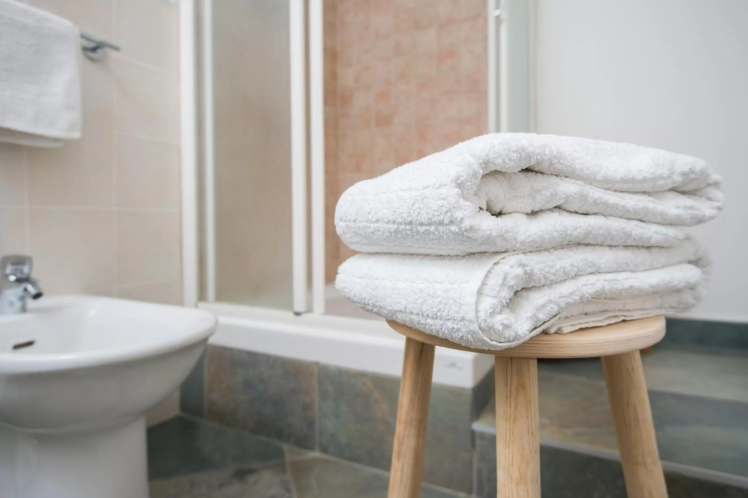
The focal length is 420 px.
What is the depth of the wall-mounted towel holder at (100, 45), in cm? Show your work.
Edge pixels: (80, 35), (120, 50)
Actual size: about 10.7 cm
Apparent size = sqrt((120 - 80)^2 + (50 - 35)^2) = 43 px
Depth = focal length * actual size / apparent size = 420 * 10.7 / 43 = 104.5 cm
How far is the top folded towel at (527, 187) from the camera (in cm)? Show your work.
Edge pixels: (337, 201), (720, 182)
Actual size: about 35.3 cm
Apparent size = sqrt((720 - 337)^2 + (201 - 182)^2) = 383 px
Depth = focal length * actual size / apparent size = 420 * 35.3 / 383 = 38.7 cm
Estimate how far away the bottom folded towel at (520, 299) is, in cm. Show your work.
Edge pixels: (334, 285), (708, 266)
Actual size: about 34.3 cm
Apparent size = sqrt((708 - 334)^2 + (285 - 266)^2) = 374 px
Depth = focal length * actual size / apparent size = 420 * 34.3 / 374 = 38.5 cm
